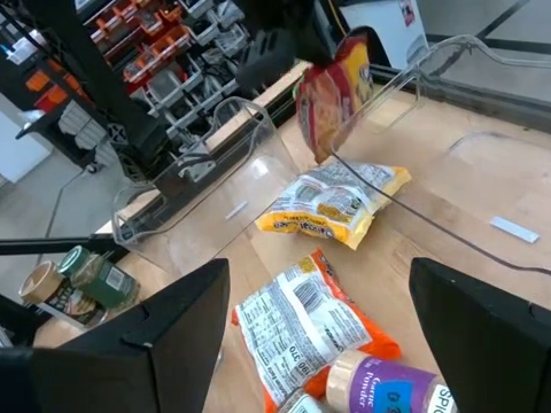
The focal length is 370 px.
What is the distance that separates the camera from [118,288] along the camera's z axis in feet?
1.755

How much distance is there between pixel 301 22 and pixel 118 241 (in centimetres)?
48.3

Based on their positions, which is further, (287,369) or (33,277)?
(33,277)

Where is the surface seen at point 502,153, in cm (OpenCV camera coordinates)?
(22.5, -5.3, 36.1)

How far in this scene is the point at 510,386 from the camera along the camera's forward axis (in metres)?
0.065

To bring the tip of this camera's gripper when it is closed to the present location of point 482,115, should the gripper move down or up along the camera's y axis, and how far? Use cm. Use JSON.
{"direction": "up", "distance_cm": 12.2}

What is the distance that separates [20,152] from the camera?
4.645 m

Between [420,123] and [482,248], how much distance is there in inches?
8.23

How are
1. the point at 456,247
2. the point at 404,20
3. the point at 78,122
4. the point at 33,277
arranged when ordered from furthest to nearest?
the point at 78,122
the point at 404,20
the point at 33,277
the point at 456,247

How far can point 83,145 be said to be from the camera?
8.533 ft

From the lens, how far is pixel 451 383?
0.085 meters

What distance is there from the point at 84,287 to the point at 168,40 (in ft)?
6.298

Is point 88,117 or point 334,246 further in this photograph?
point 88,117

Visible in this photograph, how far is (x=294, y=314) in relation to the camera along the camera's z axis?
1.063 feet

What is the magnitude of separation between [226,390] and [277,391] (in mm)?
88

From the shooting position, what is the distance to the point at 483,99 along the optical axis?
412 mm

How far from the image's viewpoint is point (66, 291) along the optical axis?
52.6 centimetres

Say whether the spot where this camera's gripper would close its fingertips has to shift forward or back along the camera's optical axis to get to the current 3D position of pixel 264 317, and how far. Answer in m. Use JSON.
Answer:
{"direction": "forward", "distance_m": 0.235}

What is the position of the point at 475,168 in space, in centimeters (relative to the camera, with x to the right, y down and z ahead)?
(20.2, -3.9, 36.8)

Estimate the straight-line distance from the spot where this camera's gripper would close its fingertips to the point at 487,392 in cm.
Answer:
5.0

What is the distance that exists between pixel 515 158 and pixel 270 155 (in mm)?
365

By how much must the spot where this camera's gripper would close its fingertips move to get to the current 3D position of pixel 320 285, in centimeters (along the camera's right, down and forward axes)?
(2.8, 5.2, 22.7)

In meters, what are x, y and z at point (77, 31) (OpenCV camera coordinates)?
(-0.253, -0.224, 0.476)

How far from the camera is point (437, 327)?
0.090 metres

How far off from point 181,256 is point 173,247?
4.0 centimetres

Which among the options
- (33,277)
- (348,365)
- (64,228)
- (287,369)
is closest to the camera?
(348,365)

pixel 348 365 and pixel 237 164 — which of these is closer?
pixel 348 365
